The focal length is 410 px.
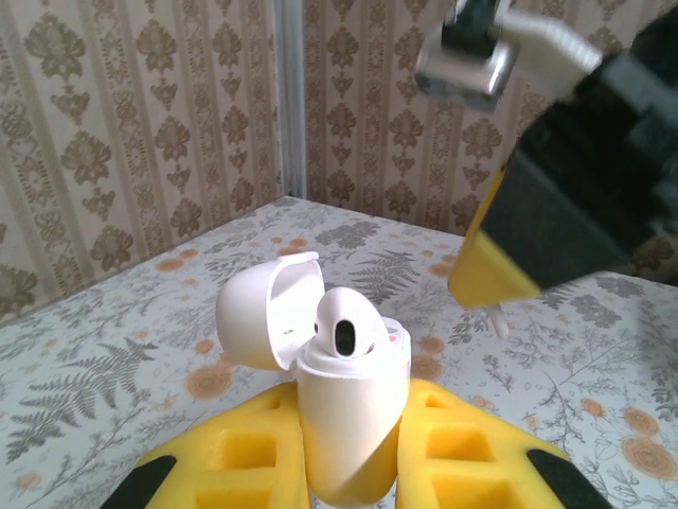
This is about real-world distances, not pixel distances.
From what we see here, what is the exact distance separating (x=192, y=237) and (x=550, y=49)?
69.2 centimetres

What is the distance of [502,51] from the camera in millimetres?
169

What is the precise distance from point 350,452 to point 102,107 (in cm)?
63.6

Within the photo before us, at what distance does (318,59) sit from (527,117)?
40.9cm

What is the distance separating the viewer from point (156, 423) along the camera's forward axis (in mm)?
367

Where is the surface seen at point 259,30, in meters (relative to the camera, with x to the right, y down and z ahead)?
(-0.155, -0.417, 0.761)

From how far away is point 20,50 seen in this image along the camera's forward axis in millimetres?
469

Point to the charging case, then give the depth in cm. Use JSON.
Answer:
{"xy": [350, 414], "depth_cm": 6.8}

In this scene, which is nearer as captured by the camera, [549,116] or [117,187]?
[549,116]

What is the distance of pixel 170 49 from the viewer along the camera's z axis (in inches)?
24.54

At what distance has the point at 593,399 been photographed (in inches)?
15.71

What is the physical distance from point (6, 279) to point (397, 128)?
2.124 ft

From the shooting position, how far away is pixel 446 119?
0.724 meters

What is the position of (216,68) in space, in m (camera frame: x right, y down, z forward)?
(-0.217, -0.321, 0.705)

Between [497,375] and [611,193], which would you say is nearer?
[611,193]

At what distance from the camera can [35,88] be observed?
0.488 meters

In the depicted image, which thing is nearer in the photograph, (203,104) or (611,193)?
(611,193)

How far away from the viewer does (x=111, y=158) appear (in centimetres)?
58.8
